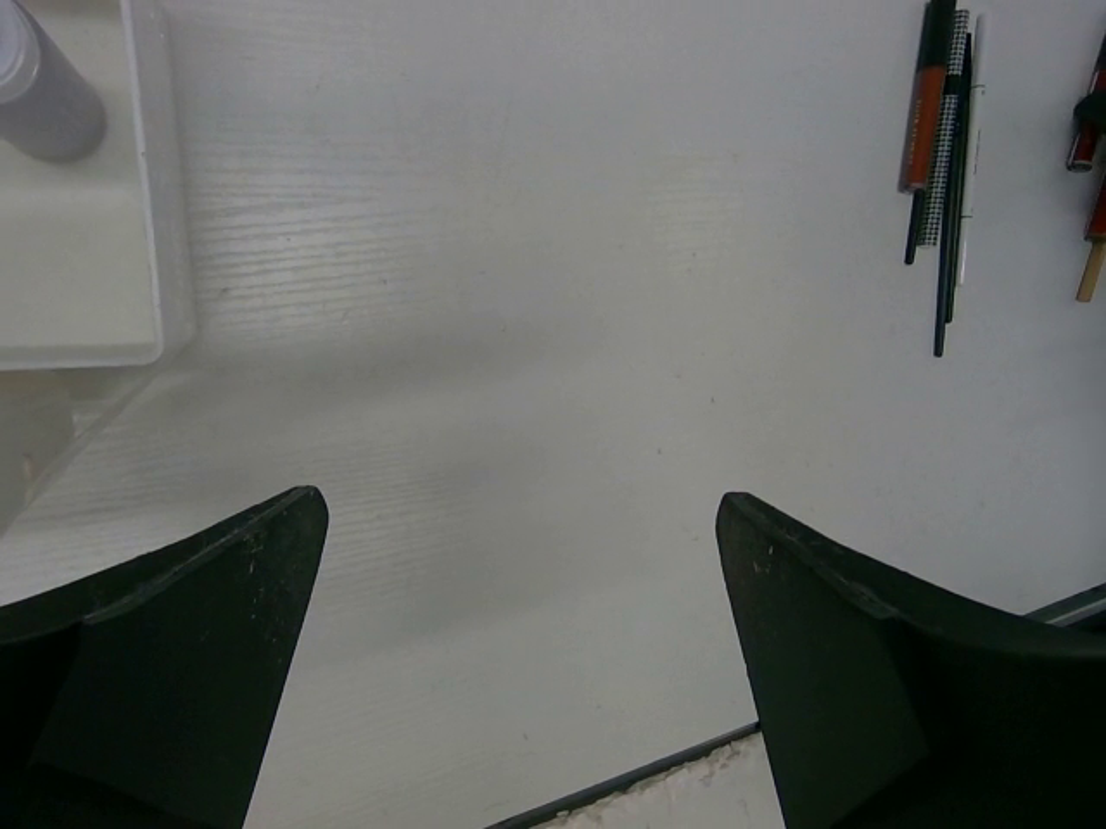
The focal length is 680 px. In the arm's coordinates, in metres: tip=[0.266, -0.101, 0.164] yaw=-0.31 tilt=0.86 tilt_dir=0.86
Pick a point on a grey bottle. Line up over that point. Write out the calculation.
Grey bottle: at (38, 97)
Going straight down, the gripper lands at: (387, 430)
Error right in the image ≈ -0.100 m
Error up in the image ≈ 0.098 m
Image right, in the arm's axes = (cos(yaw), sin(yaw)) = (cos(-0.31), sin(-0.31)) = (0.952, -0.305)
Image up, in the arm's axes = (-sin(yaw), cos(yaw)) = (0.305, 0.952)
Move = error right * image right + error up * image up = -0.100 * (0.952, -0.305) + 0.098 * (0.305, 0.952) = (-0.065, 0.124) m
Goal = tip + move = (0.266, -0.101) + (-0.065, 0.124) = (0.201, 0.023) m
Distance to move = sqrt((-0.065)^2 + 0.124^2) = 0.140 m
Lined up to begin with (within 0.02 m)? 0.140 >= 0.02, so no
